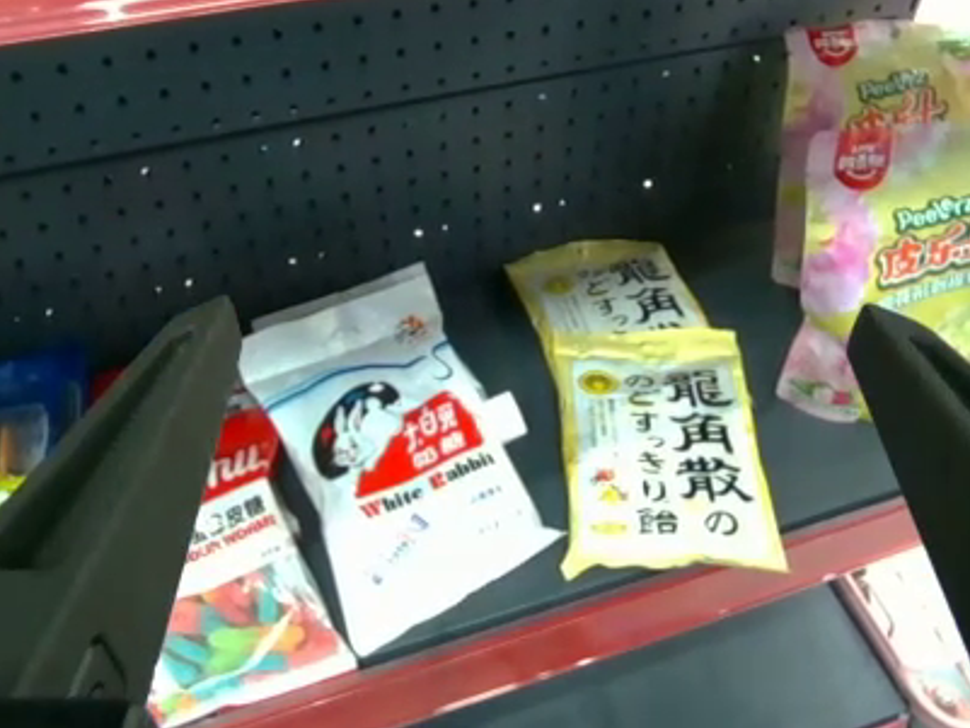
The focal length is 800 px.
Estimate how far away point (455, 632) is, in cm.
45.7
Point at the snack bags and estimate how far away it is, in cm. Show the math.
Location: (659, 438)
Edges: (566, 457), (755, 448)
Size in the image = √((755 - 566)² + (457 - 448)²) = 189 px
Real size ≈ 12.1 cm
Distance from the camera = focal length × real size / size in the image = 800 × 12.1 / 189 = 51.2 cm
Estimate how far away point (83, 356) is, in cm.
57.1
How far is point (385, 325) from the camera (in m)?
0.55
